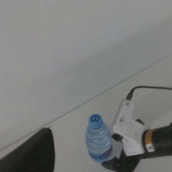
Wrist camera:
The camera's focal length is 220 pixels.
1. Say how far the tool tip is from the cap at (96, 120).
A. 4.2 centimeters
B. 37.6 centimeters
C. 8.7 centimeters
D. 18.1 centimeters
B
